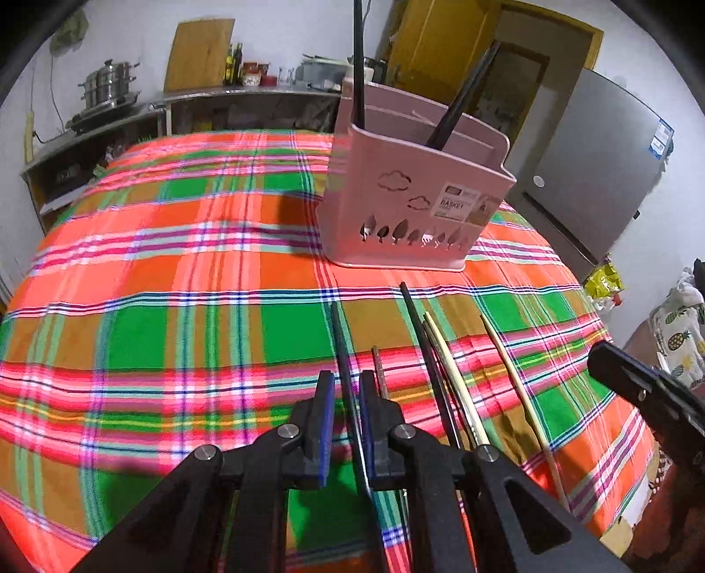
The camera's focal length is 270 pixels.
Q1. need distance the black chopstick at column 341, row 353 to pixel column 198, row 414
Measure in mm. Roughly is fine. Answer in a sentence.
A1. The distance of the black chopstick at column 341, row 353 from pixel column 198, row 414 is about 93 mm.

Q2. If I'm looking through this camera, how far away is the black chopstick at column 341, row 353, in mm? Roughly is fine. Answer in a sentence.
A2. The black chopstick at column 341, row 353 is at a depth of 167 mm.

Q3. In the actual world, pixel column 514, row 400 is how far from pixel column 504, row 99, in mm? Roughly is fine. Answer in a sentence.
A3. A straight line from pixel column 514, row 400 to pixel column 504, row 99 would be 4185 mm long.

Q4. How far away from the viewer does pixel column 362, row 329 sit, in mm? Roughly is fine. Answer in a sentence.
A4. The depth of pixel column 362, row 329 is 182 mm.

